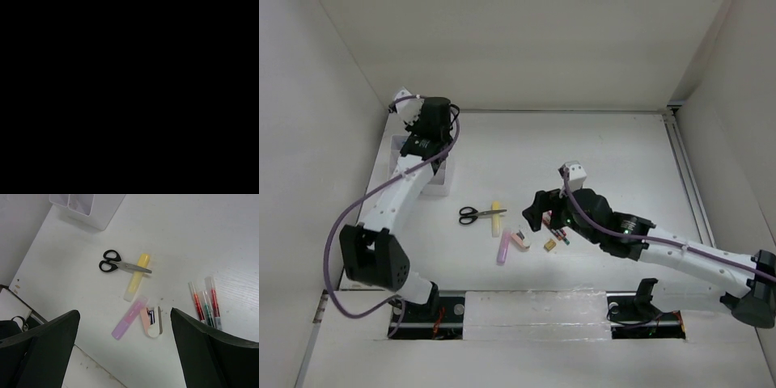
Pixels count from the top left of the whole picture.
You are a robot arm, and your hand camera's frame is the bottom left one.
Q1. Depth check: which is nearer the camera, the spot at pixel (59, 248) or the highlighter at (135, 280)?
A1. highlighter at (135, 280)

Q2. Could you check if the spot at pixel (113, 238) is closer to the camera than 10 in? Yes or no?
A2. No.

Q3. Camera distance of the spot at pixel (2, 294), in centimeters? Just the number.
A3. 58.0

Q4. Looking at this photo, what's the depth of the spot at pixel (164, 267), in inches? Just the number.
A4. 14.6

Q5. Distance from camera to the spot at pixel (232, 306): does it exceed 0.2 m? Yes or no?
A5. Yes.

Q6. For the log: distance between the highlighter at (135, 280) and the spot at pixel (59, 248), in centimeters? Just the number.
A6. 30.8

